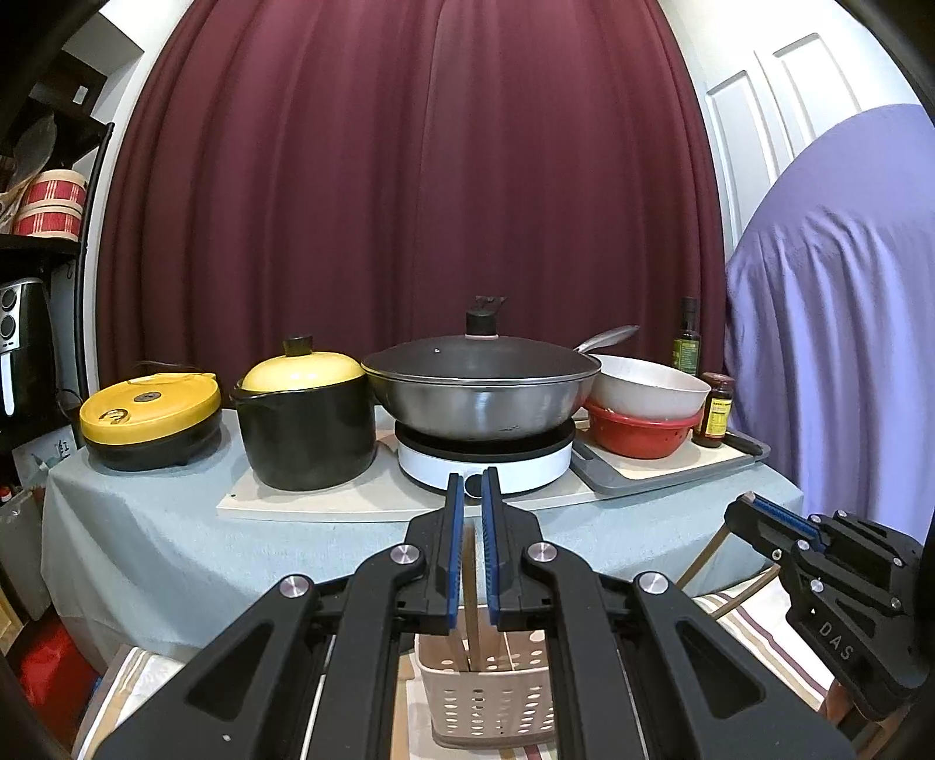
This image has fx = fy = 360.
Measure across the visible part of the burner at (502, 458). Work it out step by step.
Real size ≈ 22.8 cm
Edges: (399, 460), (569, 457)
Apparent size = sqrt((569 - 399)^2 + (460 - 457)^2) = 170 px
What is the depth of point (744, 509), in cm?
13.3
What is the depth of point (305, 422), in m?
0.425
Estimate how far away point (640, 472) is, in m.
0.481
